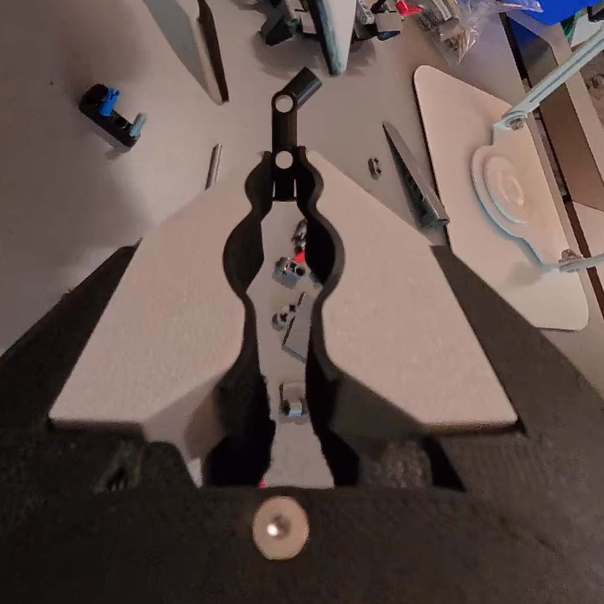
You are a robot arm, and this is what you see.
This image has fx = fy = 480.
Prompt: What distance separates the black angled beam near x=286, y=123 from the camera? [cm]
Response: roughly 12.8 cm

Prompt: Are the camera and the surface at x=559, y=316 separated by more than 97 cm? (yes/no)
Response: no

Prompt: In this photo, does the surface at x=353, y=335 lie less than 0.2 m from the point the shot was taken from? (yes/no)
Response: yes

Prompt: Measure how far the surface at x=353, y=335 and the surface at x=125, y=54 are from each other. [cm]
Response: roughly 22.6 cm

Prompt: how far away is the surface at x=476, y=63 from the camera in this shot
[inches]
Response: roughly 17.9 in

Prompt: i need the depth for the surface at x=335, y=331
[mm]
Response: roughly 79 mm

